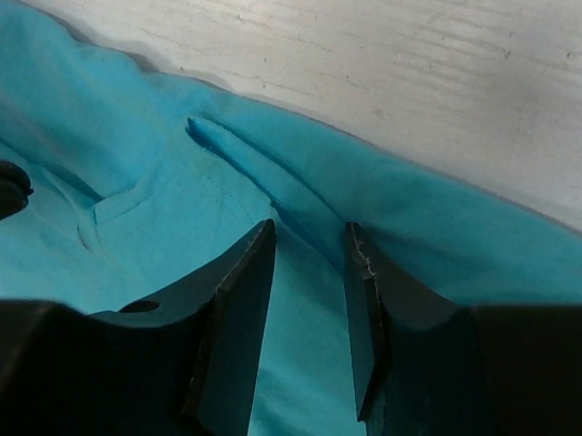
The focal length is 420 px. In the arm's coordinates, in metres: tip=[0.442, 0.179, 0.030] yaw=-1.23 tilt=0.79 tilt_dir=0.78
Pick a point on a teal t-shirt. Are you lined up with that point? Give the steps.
Teal t-shirt: at (144, 222)
Spot straight below the gripper: (312, 229)
Error right in the picture ≈ -0.077 m
Error up in the picture ≈ -0.005 m
Picture right, in the arm's axes = (cos(yaw), sin(yaw)) = (cos(-1.23), sin(-1.23)) = (0.334, -0.942)
Picture up, in the arm's axes = (-sin(yaw), cos(yaw)) = (0.942, 0.334)
Move = error right × picture right + error up × picture up = -0.077 × (0.334, -0.942) + (-0.005) × (0.942, 0.334) = (-0.030, 0.071) m
Goal = tip + move = (0.442, 0.179) + (-0.030, 0.071) = (0.412, 0.250) m
Length of the move = √((-0.030)² + 0.071²) = 0.077 m
Lined up (within 0.02 m)? 0.077 ≥ 0.02, so no
